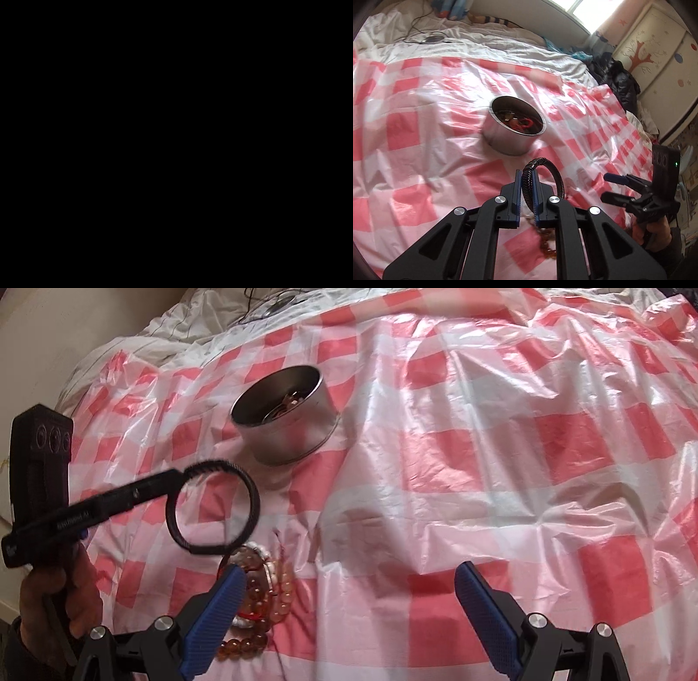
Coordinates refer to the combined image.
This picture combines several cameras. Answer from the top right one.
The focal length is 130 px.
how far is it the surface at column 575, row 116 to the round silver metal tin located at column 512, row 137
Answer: 10.5 inches
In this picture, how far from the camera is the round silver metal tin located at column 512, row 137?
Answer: 7.2 inches
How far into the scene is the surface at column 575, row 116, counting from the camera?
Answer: 14.8 inches
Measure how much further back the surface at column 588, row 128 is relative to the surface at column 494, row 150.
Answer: 6.4 inches
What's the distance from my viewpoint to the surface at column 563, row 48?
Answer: 41.5 inches
